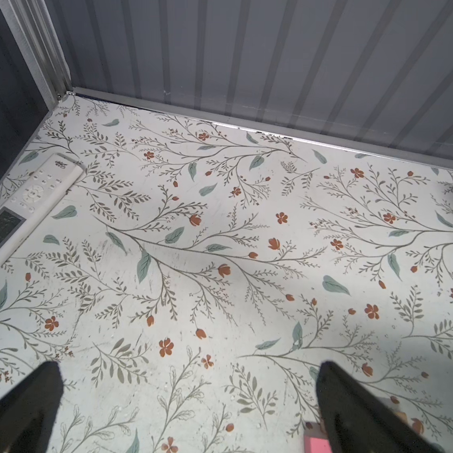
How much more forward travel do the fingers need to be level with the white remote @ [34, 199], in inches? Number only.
10.3
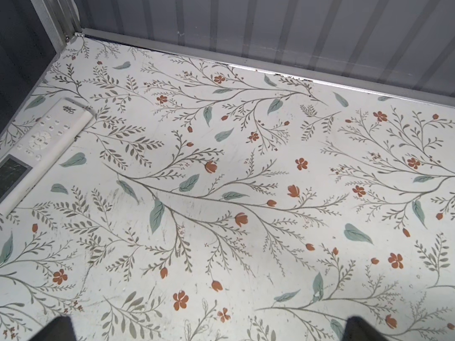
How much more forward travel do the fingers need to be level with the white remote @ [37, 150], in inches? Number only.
10.1
